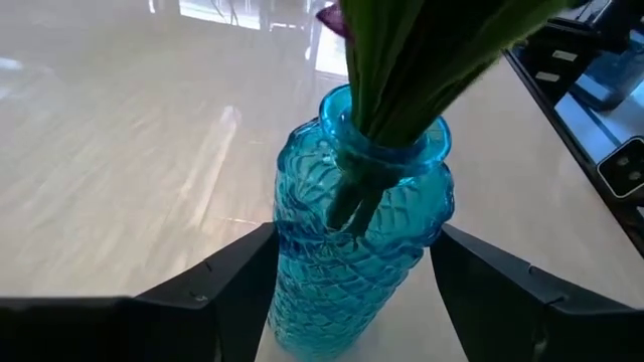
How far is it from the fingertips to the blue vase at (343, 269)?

0.014 metres

